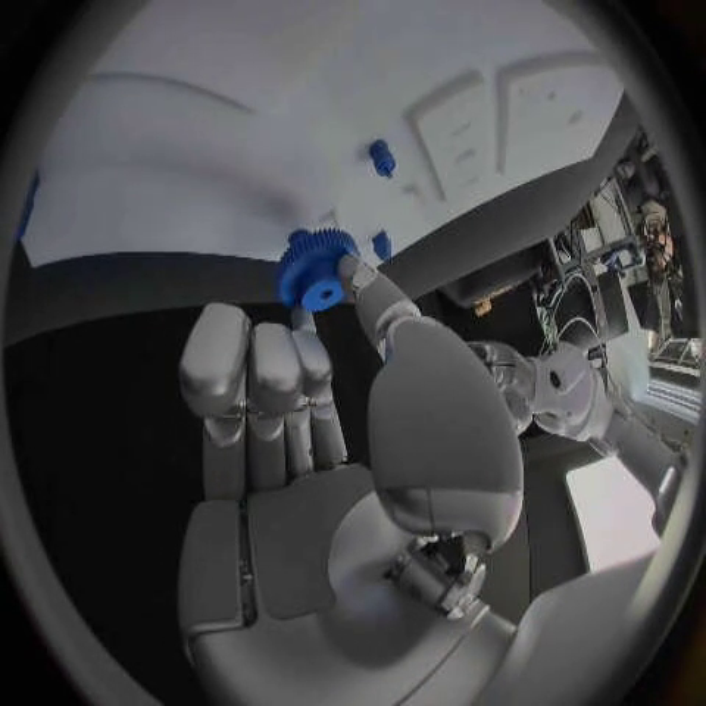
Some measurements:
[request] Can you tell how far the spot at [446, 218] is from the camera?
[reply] 20.4 cm
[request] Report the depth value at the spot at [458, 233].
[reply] 26.2 cm
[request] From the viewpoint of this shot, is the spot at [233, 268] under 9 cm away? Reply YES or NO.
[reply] NO
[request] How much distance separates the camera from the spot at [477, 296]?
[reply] 113.1 cm
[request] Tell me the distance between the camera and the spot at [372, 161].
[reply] 11.1 cm
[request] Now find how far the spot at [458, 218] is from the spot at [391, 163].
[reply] 17.9 cm
